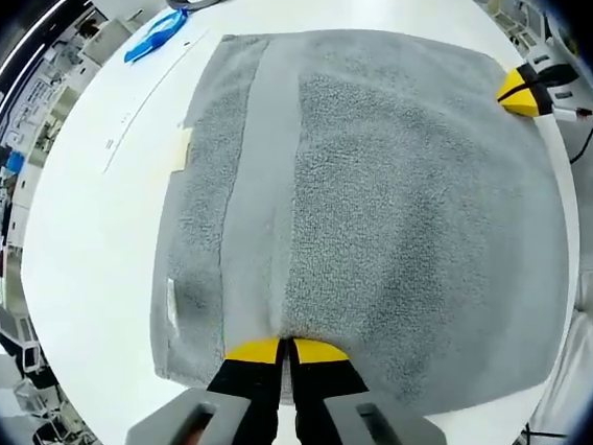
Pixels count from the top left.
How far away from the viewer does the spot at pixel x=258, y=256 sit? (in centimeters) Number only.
12.5
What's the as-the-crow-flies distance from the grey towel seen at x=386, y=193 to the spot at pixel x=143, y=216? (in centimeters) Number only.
18.9
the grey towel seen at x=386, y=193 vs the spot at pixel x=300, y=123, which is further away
spot at pixel x=300, y=123
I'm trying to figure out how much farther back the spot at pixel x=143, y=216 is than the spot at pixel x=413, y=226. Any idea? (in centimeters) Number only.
4.4
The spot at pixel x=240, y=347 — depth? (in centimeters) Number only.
8.8
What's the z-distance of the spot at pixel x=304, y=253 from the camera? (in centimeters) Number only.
12.0
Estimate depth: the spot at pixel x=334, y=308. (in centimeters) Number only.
10.9
